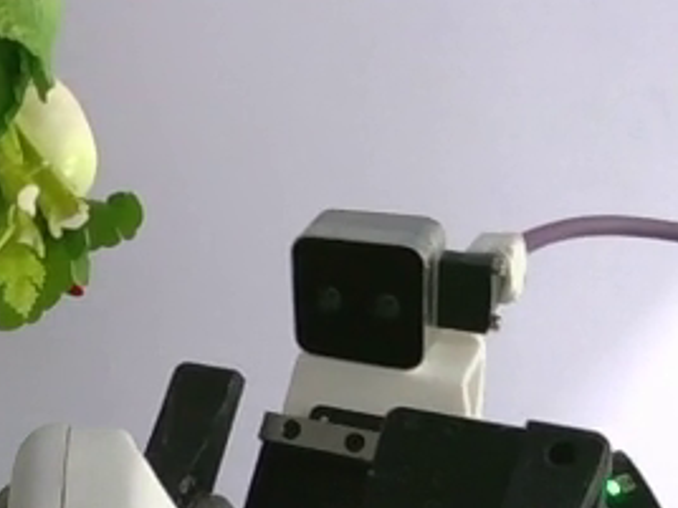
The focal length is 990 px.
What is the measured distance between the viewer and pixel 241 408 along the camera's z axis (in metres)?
0.809

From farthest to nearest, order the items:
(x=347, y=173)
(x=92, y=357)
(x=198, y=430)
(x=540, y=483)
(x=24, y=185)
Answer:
(x=347, y=173)
(x=92, y=357)
(x=24, y=185)
(x=198, y=430)
(x=540, y=483)

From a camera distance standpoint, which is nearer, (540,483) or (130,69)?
(540,483)

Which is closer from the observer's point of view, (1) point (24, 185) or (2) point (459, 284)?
(2) point (459, 284)

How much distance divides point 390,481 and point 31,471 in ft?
0.606

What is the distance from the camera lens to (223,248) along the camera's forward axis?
2.765 ft

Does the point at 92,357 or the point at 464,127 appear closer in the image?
the point at 92,357

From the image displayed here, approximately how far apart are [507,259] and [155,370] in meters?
0.549

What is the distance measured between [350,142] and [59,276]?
363 mm

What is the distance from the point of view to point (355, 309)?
30.3 centimetres

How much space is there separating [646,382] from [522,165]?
20.7 centimetres

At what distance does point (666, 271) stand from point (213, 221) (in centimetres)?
37.8

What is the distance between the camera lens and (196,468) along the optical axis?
0.870 feet

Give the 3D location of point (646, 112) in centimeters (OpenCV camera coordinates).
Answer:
(25.2, -11.5, 90.9)

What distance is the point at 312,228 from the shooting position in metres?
0.306

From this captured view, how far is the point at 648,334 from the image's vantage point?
2.851 ft

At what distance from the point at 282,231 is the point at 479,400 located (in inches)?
21.77

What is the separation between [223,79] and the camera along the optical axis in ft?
2.888

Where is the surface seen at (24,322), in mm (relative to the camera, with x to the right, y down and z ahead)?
(-185, 39, 564)

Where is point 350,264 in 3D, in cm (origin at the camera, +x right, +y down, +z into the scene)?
(0.3, 0.3, 29.8)

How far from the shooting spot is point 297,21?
0.900 meters

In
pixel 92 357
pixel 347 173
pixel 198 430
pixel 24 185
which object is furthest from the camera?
pixel 347 173

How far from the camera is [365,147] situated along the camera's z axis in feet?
2.879
